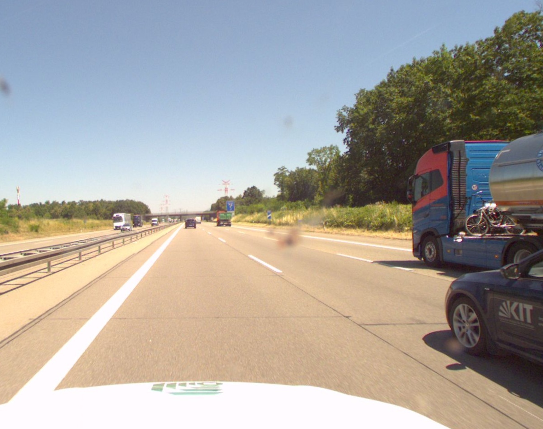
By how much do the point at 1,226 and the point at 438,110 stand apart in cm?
5422

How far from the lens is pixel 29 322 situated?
6032 mm

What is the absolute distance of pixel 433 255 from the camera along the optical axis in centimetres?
1446

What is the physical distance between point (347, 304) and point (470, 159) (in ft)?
22.2

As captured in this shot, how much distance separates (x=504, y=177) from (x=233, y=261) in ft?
26.9

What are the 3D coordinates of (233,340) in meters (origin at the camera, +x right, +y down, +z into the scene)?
(-0.51, 1.55, 5.47)

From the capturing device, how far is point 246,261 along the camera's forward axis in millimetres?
15778

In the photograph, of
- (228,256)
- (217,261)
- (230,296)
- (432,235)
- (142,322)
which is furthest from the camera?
(228,256)

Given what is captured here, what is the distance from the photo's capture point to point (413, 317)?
7165 mm

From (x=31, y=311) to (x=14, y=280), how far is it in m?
4.77

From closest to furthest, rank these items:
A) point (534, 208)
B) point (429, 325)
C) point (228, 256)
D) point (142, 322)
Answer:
1. point (142, 322)
2. point (429, 325)
3. point (534, 208)
4. point (228, 256)

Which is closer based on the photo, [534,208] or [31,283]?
[31,283]

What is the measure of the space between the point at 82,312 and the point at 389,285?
6694mm

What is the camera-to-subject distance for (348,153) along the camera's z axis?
73.3m

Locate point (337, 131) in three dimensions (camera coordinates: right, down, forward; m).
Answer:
(9.46, -12.65, 71.46)

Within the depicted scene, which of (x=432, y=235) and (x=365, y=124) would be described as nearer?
(x=432, y=235)

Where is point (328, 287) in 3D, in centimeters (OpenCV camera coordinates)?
(113, 157, 1003)

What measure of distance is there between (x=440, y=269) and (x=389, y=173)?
53.2 m

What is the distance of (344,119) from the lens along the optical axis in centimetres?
7059

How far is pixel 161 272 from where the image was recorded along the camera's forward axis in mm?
12367

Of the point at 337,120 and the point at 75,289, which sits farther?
the point at 337,120

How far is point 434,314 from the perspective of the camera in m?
7.53

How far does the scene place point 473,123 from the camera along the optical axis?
147 feet
